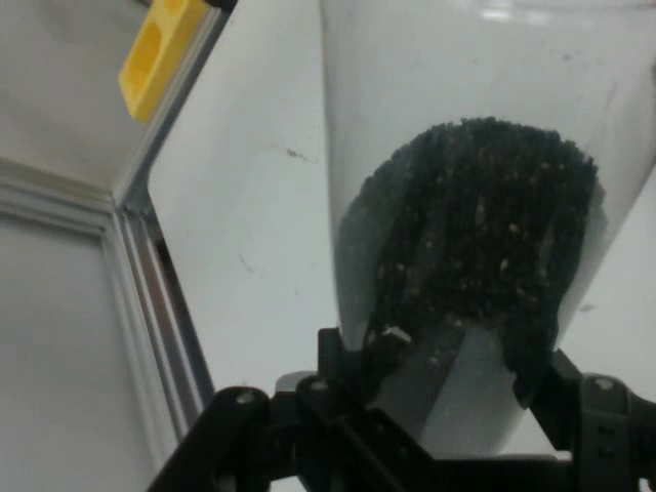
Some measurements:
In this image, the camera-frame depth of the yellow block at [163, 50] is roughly 0.962 meters.
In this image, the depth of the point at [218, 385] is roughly 0.604 meters.
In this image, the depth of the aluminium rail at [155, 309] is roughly 0.871 meters.
